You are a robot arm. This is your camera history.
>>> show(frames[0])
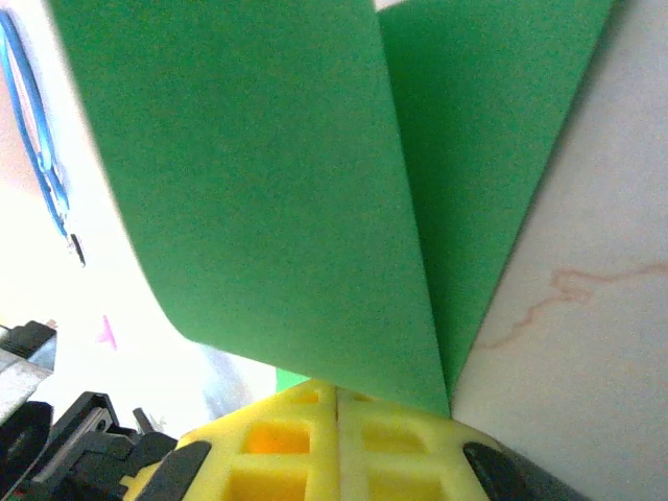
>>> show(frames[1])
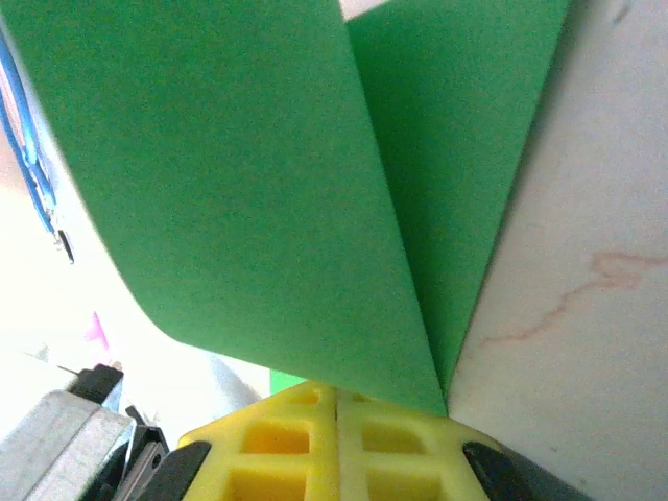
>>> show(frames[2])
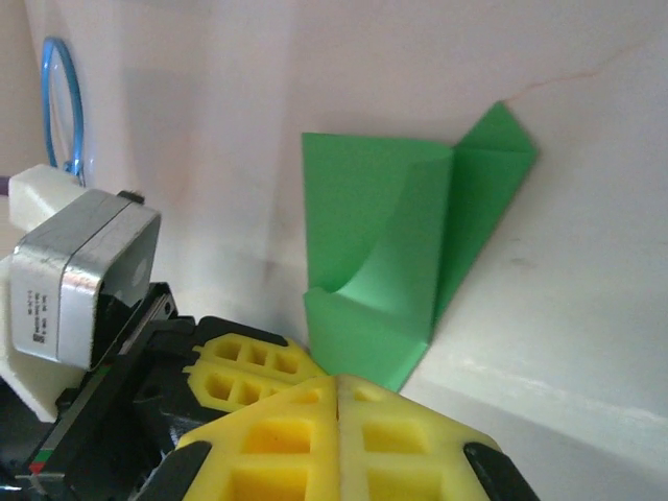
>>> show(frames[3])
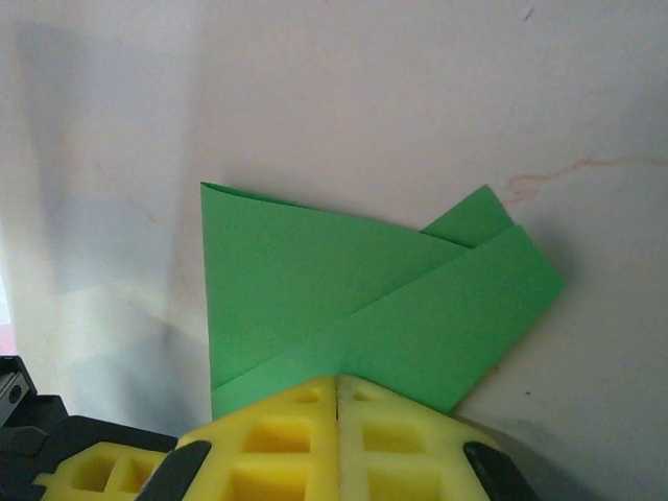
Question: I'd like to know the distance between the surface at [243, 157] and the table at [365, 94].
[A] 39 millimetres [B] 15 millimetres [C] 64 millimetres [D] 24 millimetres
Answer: A

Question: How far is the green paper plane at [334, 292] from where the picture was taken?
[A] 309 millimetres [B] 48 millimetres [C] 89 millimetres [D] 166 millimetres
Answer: C

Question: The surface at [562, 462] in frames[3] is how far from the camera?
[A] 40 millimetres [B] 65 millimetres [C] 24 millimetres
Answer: B

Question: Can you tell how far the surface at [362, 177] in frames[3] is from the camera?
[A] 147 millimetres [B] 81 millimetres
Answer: B

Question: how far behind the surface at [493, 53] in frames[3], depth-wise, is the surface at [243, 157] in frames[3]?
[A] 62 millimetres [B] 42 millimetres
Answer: B

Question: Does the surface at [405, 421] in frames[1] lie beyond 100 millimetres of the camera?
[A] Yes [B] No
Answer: B

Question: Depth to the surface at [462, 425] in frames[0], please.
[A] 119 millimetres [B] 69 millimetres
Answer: B

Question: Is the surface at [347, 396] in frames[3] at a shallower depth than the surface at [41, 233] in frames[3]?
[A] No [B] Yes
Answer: B

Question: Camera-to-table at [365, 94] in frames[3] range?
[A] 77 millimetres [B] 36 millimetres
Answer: A

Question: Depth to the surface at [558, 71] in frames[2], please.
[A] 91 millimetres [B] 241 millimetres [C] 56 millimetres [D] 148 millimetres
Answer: A

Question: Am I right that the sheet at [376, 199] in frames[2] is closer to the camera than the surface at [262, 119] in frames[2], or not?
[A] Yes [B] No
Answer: A

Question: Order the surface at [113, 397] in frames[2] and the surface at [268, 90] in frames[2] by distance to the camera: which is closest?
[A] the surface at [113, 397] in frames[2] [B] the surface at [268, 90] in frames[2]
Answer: A

